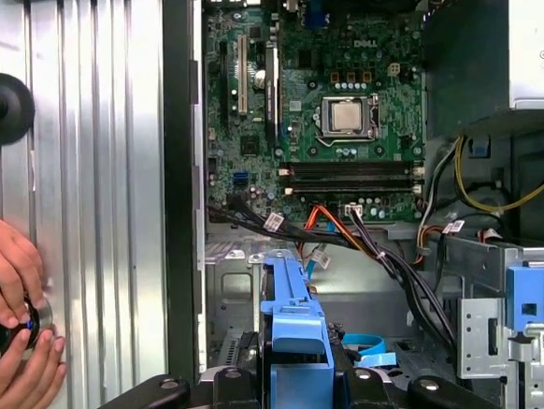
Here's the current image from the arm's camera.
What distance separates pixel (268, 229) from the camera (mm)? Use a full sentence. Relative to the camera, pixel (268, 229) sits at a depth of 353 mm.
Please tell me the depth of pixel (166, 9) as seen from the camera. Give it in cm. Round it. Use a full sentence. In camera coordinates, pixel (166, 9) has a depth of 26 cm.
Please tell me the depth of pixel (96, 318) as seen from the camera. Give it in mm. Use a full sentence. Pixel (96, 318) is at a depth of 438 mm.
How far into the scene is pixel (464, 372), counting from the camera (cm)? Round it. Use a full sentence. The depth of pixel (464, 372) is 28 cm.
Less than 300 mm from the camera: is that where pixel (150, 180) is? no
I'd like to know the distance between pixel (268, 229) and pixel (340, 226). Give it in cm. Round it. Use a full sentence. A string stretched from pixel (268, 229) to pixel (340, 226) would measure 7 cm.
